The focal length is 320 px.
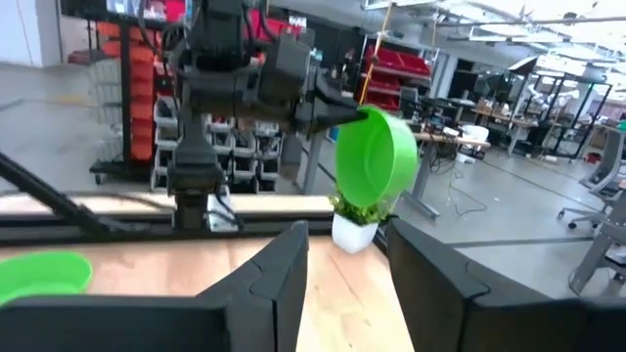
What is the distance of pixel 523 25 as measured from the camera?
184.77 inches

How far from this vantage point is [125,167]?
7.539 feet

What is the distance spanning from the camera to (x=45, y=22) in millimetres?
4081

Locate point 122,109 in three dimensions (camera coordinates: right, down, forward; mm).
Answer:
(-1326, -476, 2184)

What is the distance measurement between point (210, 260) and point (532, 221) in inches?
144.80

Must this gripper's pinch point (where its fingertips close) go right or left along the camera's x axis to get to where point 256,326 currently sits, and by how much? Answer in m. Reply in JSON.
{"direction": "left", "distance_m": 0.019}

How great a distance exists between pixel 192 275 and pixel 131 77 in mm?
2144

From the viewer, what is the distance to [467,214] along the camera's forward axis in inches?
123.88

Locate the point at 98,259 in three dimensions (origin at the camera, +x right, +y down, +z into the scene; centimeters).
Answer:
(-32.2, 12.2, 46.9)

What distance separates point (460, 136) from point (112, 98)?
2785 millimetres

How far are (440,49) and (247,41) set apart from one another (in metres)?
5.472

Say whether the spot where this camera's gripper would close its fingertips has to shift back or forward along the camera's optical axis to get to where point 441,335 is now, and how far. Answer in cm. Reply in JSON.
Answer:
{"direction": "back", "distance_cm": 4.0}

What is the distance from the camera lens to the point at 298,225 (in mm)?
101

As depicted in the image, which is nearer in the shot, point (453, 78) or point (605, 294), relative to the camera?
point (605, 294)

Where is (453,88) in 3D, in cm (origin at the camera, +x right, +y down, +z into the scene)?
(226.0, -144.4, 511.8)

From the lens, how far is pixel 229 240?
1.894ft

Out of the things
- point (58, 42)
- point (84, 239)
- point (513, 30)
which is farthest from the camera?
point (513, 30)

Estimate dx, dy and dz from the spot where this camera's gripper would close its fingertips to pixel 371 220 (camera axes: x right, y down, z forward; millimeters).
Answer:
(93, 60, 468)

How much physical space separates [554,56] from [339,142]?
5.952 m

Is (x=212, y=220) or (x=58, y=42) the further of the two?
(x=58, y=42)

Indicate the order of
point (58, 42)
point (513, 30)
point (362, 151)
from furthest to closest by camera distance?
point (513, 30) > point (58, 42) > point (362, 151)

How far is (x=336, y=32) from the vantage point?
4.379 meters

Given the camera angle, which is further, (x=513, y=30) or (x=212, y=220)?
(x=513, y=30)

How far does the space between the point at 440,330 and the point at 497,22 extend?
19.215ft

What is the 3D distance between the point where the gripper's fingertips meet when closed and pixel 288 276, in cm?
4.4

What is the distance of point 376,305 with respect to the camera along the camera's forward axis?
489 millimetres

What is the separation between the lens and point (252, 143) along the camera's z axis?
7.201 ft
